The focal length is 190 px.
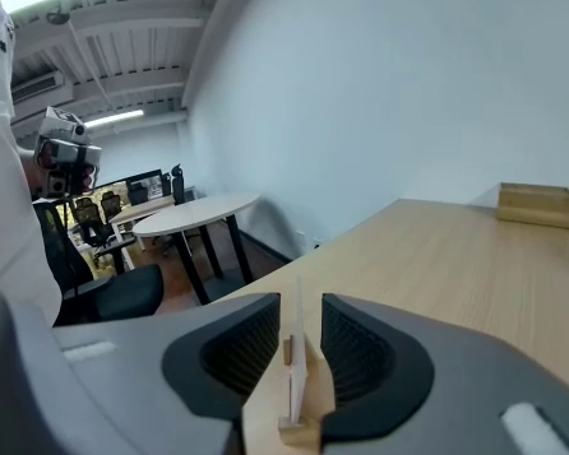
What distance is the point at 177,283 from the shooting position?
202.4 cm

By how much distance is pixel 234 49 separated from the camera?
1303mm

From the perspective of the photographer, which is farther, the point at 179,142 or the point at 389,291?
the point at 179,142

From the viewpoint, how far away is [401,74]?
1.601 feet

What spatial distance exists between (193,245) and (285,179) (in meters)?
2.23

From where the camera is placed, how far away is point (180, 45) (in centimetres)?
199.8

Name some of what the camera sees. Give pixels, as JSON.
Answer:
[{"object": "card stand", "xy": [296, 388]}]

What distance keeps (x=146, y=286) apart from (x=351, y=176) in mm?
1211

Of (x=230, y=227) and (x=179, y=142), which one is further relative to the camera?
(x=179, y=142)

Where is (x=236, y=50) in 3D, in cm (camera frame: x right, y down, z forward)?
(-46.6, -156.5, 128.1)

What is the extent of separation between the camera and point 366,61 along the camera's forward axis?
0.56 m

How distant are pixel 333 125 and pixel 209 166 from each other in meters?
2.89

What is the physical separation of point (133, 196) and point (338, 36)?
17.790ft

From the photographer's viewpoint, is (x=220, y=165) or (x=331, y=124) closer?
(x=331, y=124)

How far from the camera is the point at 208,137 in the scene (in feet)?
8.99

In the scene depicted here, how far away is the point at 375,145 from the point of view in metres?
0.71

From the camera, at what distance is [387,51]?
0.48 metres

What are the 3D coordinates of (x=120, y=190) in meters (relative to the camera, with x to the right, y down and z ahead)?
(-4.345, -0.831, 4.219)
